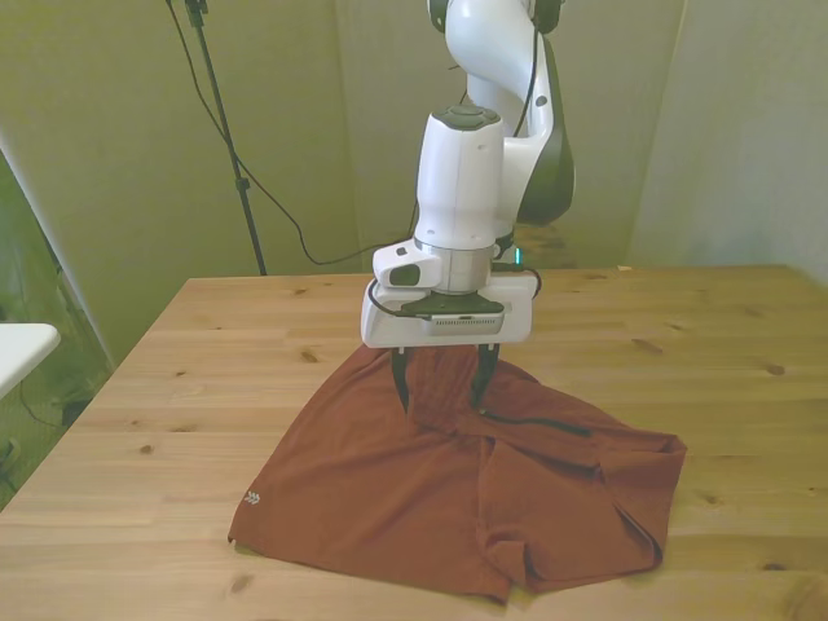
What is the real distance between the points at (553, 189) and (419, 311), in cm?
19.8
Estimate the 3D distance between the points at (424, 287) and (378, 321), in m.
0.065
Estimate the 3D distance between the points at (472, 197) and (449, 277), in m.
0.086
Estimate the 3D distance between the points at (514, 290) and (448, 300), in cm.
7.7
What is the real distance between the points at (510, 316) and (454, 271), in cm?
10.6
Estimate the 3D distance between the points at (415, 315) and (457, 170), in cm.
16.8
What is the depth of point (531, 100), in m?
0.618
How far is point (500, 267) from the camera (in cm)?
57.2
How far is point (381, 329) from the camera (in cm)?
56.7
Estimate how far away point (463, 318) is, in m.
0.579
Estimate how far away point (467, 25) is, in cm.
63.5
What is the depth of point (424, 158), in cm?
50.1
